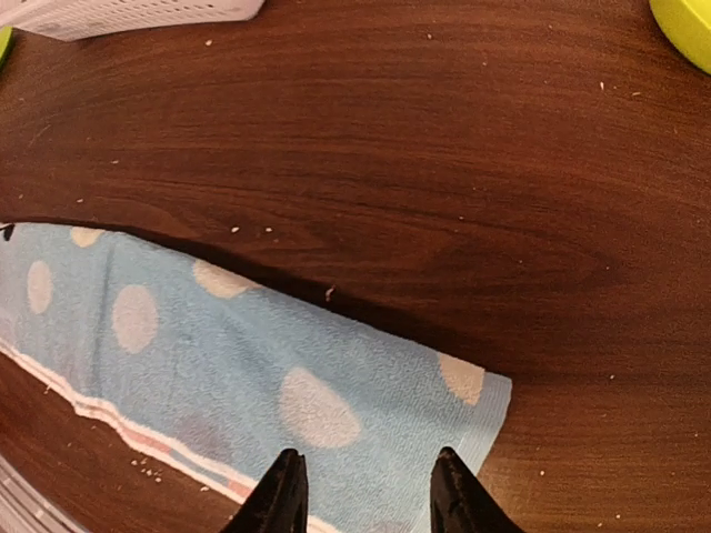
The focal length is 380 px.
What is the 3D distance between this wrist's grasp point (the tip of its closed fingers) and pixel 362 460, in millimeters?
87

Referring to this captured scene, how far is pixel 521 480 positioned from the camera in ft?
0.519

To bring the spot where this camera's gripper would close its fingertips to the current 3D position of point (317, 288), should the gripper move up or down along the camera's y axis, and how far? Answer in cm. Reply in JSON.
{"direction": "up", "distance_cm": 4.2}

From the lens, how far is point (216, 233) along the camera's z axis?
20.6 cm

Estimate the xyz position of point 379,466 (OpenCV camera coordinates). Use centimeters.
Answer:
(0.9, 10.0, 16.7)

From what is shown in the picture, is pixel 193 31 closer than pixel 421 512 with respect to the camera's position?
No

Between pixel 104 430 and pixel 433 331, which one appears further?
pixel 104 430

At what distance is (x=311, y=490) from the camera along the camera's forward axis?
6.80 inches

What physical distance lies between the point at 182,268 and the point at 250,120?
0.317ft

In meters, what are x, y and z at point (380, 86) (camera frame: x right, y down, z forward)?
(0.011, -0.100, 0.195)

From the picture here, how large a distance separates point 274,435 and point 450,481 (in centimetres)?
13.2

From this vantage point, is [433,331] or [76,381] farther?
[76,381]

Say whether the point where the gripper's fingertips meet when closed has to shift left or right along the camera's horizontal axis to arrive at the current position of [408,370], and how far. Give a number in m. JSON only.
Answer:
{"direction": "right", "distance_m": 0.020}

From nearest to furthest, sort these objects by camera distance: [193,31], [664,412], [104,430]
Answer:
1. [664,412]
2. [104,430]
3. [193,31]

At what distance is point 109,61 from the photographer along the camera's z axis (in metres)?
0.254

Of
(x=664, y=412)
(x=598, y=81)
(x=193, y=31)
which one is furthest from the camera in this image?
(x=193, y=31)

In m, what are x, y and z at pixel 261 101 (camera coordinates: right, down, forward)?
(-0.061, -0.099, 0.210)

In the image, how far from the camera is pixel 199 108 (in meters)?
0.220

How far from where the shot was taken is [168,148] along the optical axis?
0.222 metres

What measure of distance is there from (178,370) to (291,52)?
0.207 m

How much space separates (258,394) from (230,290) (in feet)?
0.187

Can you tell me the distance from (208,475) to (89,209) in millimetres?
210

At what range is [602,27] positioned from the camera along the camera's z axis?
6.74 inches

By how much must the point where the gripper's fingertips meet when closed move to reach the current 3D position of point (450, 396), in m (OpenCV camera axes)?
(0.039, 0.005, 0.068)

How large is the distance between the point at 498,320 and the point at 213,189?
0.173m

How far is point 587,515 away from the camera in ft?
0.481

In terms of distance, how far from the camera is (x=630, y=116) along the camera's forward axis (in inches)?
6.47
